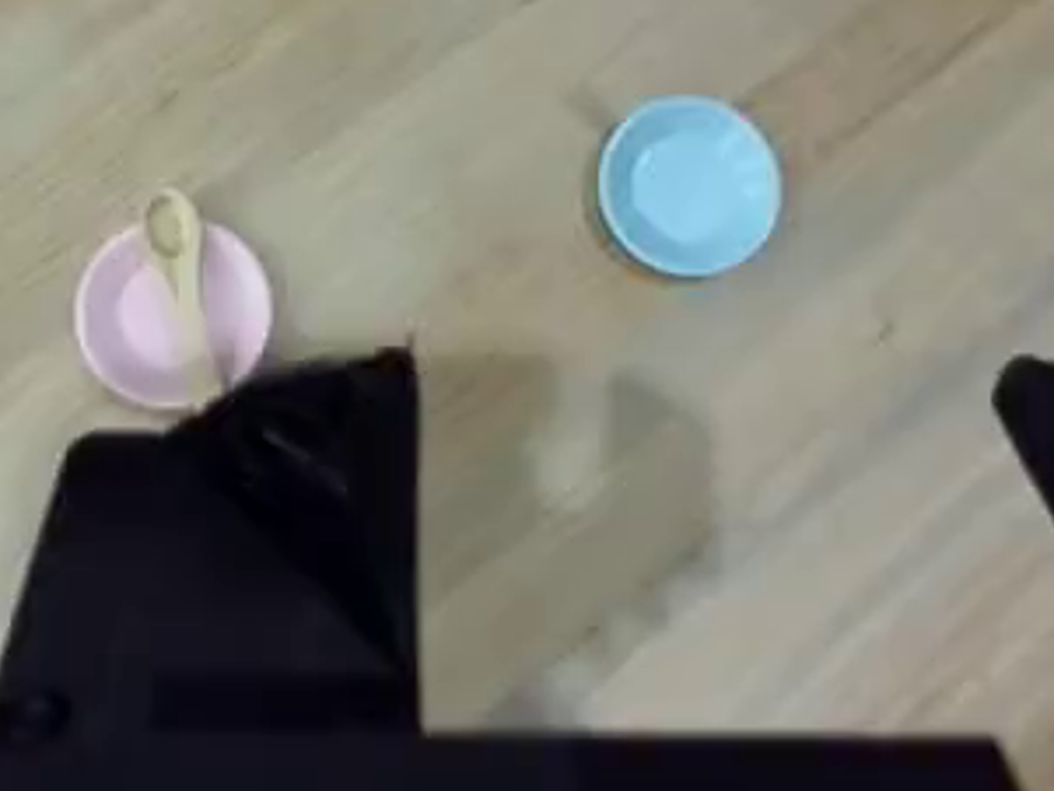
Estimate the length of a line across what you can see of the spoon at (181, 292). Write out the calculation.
True size ≈ 8.1 cm
Opposite edges: (168, 190), (193, 384)
Size in pixels = √((193 - 168)² + (384 - 190)²) = 196 px
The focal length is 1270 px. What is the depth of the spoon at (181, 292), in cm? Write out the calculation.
Depth = focal length · true size / size in pixels = 1270 · 8.1 / 196 = 52.5 cm
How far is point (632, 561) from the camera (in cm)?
53.1
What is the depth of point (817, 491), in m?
0.542
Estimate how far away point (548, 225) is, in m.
0.550
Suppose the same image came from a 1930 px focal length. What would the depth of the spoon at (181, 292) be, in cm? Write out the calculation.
Depth = focal length · true size / size in pixels = 1930 · 8.1 / 196 = 79.8 cm
